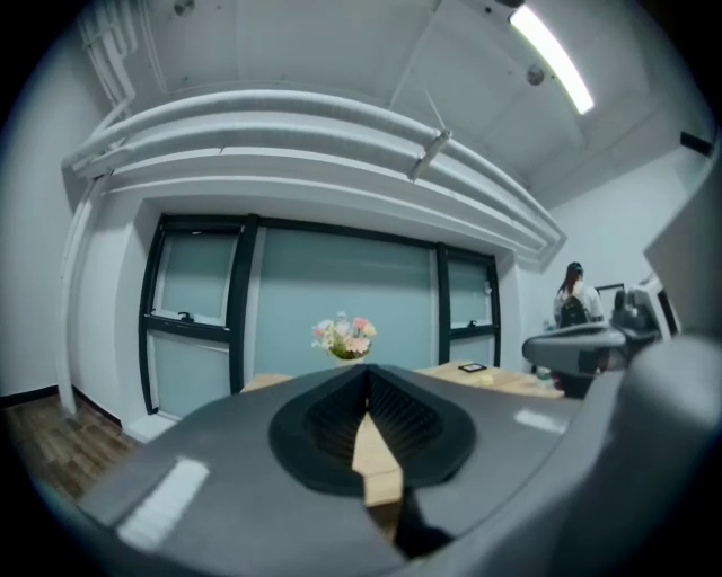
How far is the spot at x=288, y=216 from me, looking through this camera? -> 1200 millimeters.
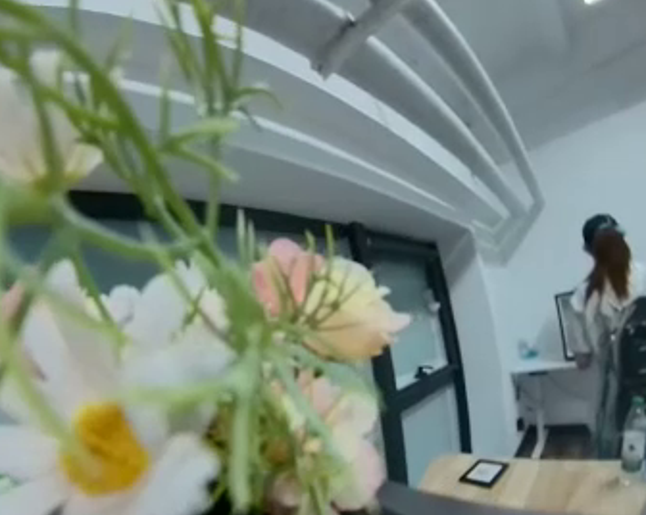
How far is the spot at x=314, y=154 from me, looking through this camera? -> 966 millimeters.
